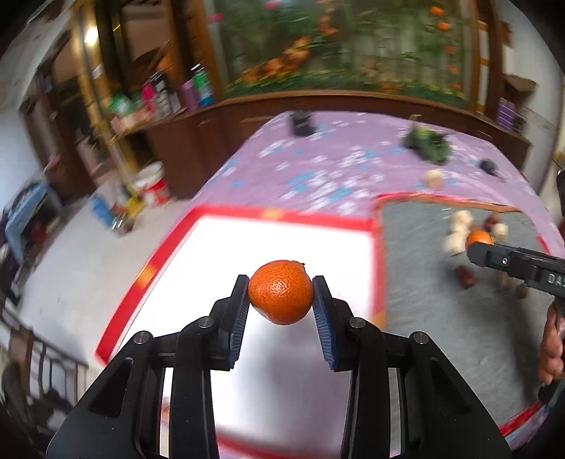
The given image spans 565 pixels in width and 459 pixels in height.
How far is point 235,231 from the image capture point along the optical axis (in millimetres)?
300

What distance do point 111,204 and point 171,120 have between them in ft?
4.889

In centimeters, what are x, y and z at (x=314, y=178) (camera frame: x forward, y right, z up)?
(38.1, 6.3, 9.5)

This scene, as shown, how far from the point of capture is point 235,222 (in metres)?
0.312

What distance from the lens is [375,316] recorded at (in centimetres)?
18.4

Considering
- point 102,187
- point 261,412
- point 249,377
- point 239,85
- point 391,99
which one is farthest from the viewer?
point 102,187

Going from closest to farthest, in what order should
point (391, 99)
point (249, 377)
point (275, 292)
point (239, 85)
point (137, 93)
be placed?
1. point (275, 292)
2. point (249, 377)
3. point (391, 99)
4. point (239, 85)
5. point (137, 93)

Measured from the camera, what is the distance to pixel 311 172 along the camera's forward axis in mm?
395

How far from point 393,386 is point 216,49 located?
1.695 m

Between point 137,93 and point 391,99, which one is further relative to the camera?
point 137,93

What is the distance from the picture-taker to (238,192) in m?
0.375

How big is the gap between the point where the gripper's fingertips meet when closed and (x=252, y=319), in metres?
0.092

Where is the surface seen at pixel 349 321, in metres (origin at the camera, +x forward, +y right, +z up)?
(0.075, 0.027, -0.035)

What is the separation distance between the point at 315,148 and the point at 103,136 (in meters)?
2.028

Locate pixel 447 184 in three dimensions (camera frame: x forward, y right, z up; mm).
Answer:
(327, 329, 91)

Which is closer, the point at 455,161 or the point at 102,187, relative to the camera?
the point at 455,161

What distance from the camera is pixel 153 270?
0.794ft

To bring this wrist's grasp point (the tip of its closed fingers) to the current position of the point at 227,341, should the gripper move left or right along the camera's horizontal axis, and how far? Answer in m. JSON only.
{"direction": "left", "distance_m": 0.018}

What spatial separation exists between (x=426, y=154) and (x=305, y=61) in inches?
44.02

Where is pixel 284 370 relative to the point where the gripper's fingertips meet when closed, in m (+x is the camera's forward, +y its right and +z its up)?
(0.030, 0.004, -0.086)

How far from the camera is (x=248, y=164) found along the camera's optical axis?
44.7 centimetres

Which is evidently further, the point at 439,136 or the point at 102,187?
the point at 102,187

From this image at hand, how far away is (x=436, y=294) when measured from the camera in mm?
186

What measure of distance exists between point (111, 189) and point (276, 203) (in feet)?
10.175

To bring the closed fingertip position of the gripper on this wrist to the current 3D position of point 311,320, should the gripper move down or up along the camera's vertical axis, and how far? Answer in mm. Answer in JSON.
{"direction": "down", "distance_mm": 51}

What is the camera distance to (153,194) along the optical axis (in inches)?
65.94

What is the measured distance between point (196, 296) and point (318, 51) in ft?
4.702
